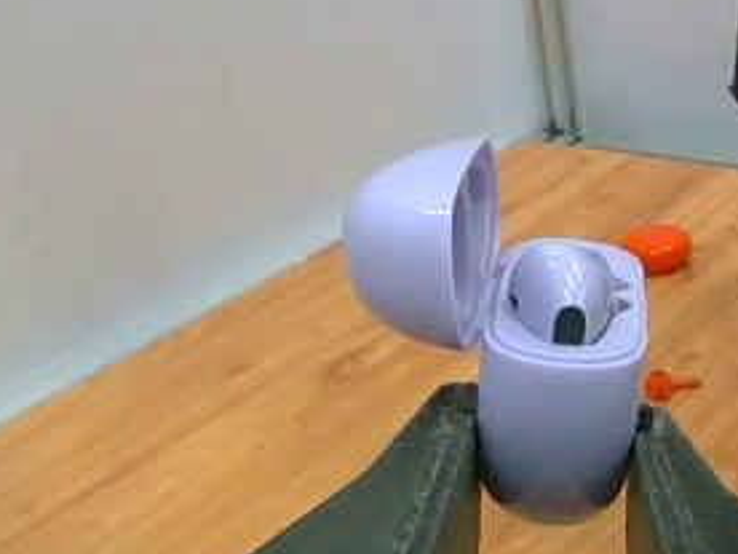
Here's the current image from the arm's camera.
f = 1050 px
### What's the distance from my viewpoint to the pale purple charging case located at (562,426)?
0.119 m.

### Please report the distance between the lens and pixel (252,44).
0.794 m.

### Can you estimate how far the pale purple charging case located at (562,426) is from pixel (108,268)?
0.663 m.

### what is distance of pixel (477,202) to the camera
0.140 m.

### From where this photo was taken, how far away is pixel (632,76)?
0.961 m.

